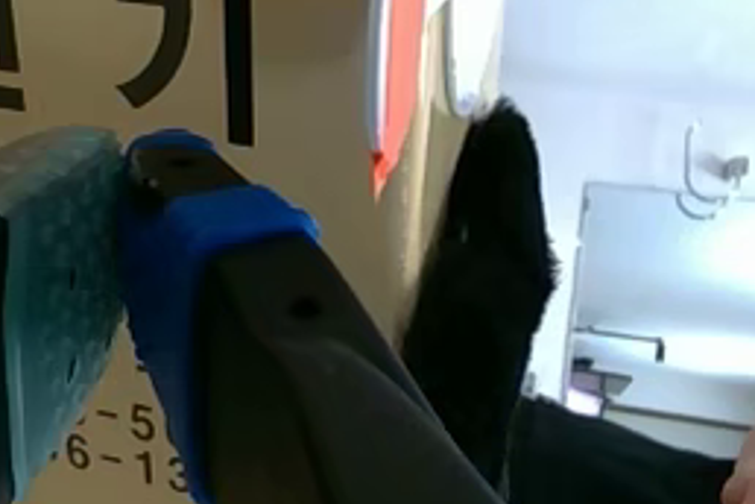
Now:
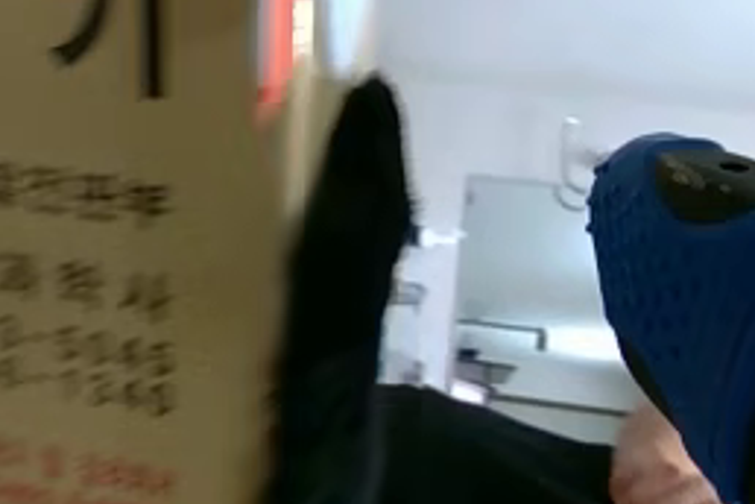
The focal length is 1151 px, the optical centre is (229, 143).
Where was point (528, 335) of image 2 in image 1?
[646, 345]
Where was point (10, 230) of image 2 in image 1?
hidden
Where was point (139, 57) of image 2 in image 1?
[223, 94]
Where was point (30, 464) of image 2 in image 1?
out of view
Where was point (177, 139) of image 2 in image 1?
hidden
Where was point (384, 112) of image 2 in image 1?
[518, 153]
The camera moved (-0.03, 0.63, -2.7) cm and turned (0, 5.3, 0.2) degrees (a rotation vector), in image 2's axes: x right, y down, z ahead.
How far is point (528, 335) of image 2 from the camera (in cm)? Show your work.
In image 1: (646, 345)
Lens distortion: small
Without the rotation = (646, 345) rotated by (0, -5.3, -0.2) degrees = (530, 338)
Disparity in y = 338 - 335 = 3 px, too small to triangulate
Depth by eye ≈ 290.6 cm
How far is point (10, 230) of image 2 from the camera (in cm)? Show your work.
In image 1: hidden, so can't triangulate
Depth by eye ≈ 17.3 cm
